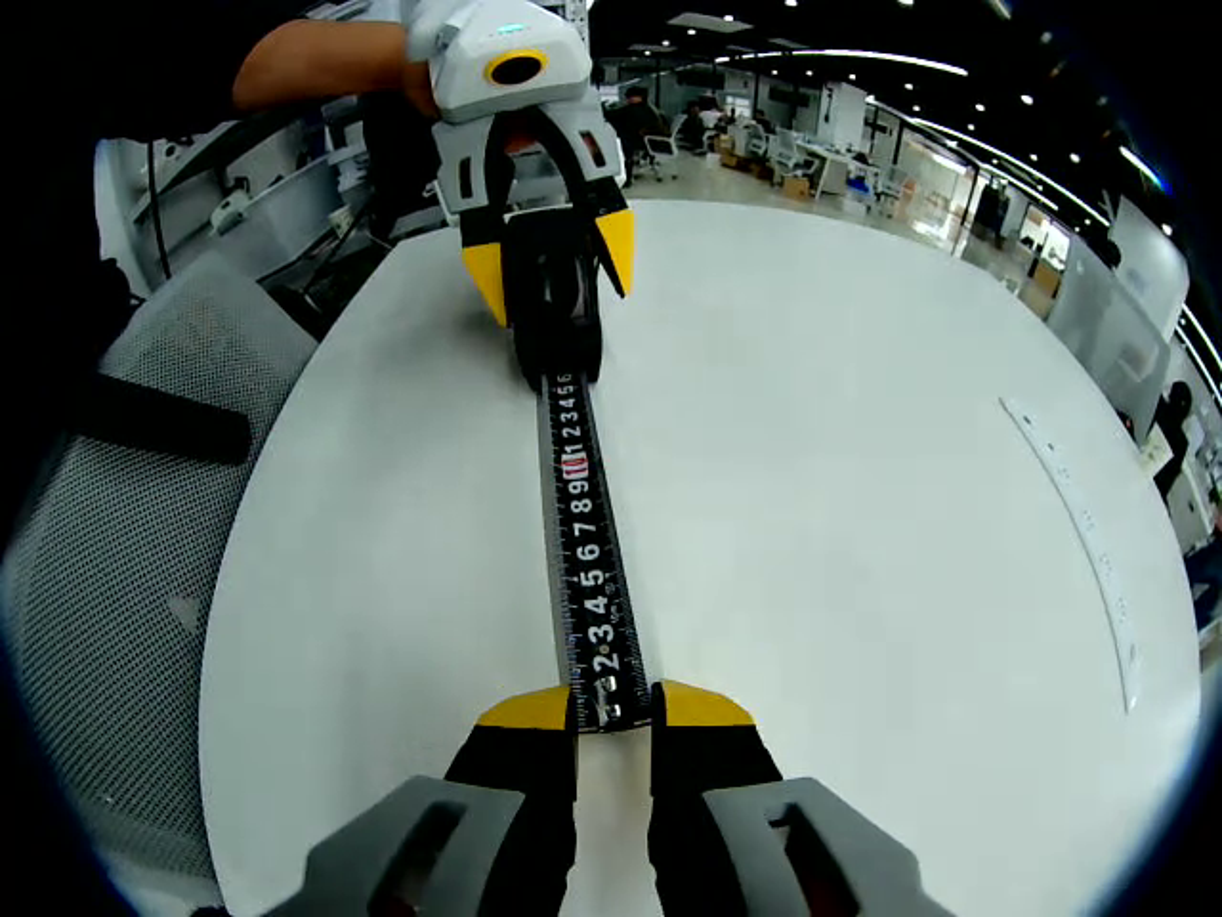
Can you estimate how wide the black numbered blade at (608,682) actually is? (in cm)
2.4 centimetres.
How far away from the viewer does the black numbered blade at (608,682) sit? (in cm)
11.5 centimetres.
